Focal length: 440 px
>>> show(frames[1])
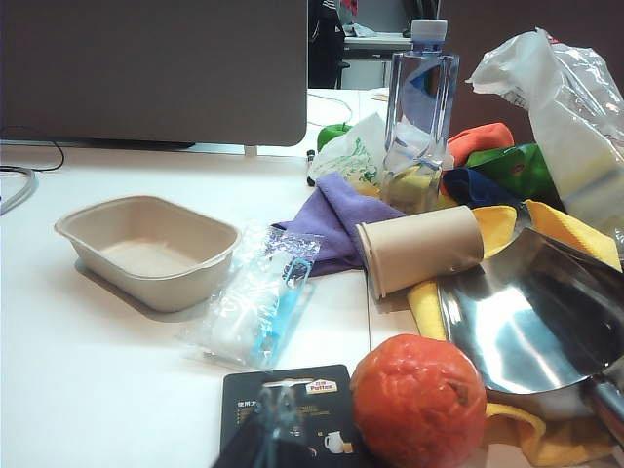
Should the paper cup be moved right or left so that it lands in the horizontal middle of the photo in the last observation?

left

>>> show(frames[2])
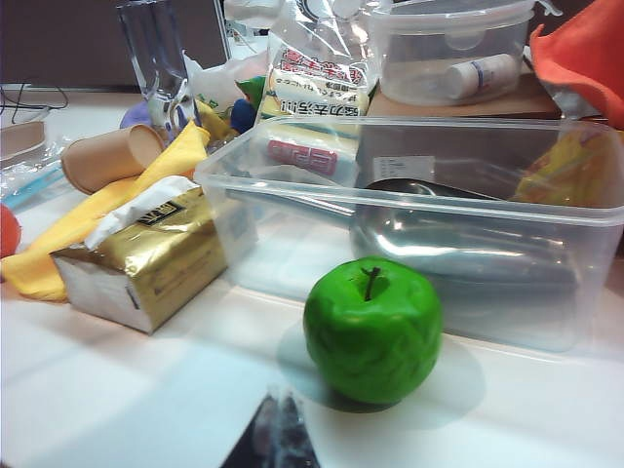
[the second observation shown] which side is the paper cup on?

left

